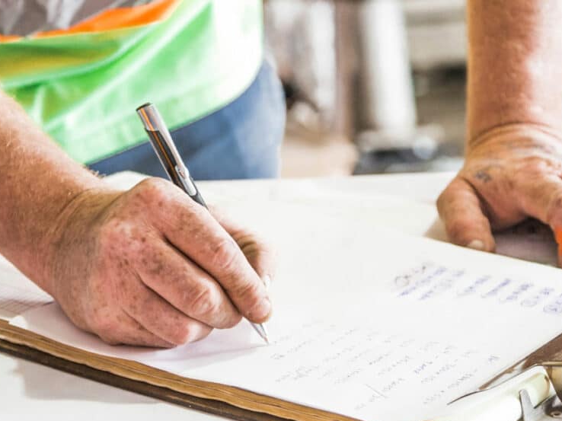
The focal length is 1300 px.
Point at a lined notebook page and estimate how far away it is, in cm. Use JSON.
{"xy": [372, 323], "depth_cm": 58.7}
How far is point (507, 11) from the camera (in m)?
0.801
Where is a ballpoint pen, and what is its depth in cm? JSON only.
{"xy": [176, 166], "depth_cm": 61.3}
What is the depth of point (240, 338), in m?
0.583
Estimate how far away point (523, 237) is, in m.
0.708
